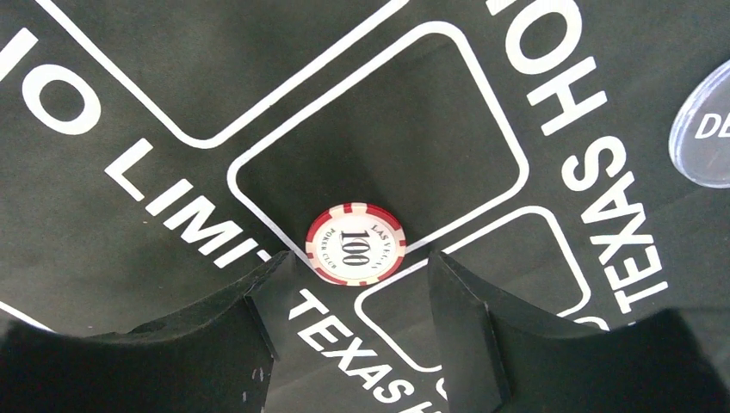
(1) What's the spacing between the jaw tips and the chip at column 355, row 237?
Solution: 0.009 meters
